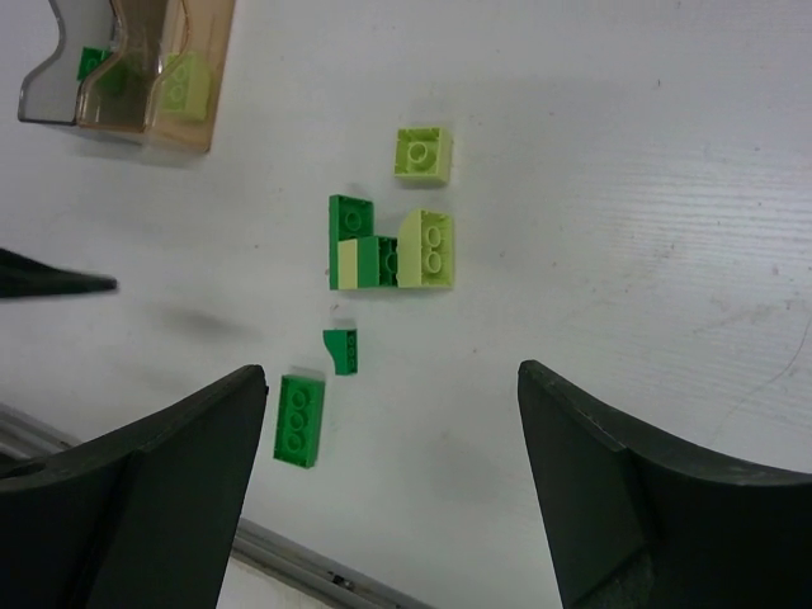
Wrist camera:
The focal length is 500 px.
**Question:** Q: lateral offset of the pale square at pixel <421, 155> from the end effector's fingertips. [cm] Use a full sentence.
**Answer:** Measured left/right from the fingertips, the pale square at pixel <421, 155> sits 1.5 centimetres to the right.

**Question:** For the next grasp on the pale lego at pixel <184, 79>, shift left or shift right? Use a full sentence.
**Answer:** In the photo, the pale lego at pixel <184, 79> is found to the left of the gripper.

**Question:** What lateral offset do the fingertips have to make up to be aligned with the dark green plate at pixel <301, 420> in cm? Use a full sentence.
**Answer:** The off-center distance of the dark green plate at pixel <301, 420> from the gripper centerline is 7.2 centimetres to the left.

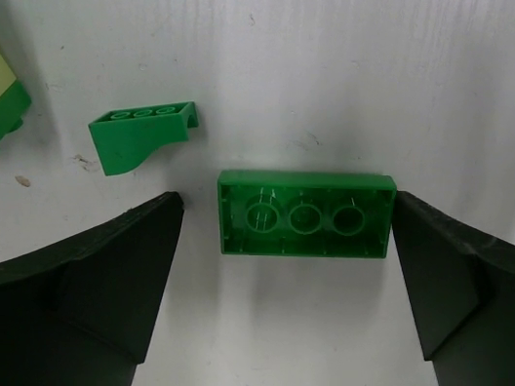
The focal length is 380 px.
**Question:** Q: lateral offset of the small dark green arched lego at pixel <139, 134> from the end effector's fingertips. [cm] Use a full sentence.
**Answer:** Measured left/right from the fingertips, the small dark green arched lego at pixel <139, 134> sits 4.6 centimetres to the left.

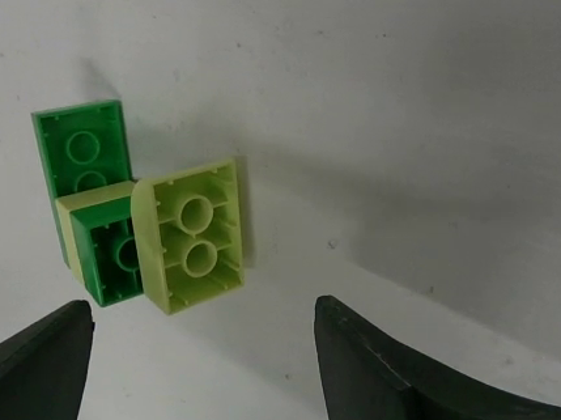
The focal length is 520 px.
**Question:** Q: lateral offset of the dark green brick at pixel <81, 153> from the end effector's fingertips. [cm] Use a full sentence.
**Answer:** Measured left/right from the fingertips, the dark green brick at pixel <81, 153> sits 4.8 centimetres to the left.

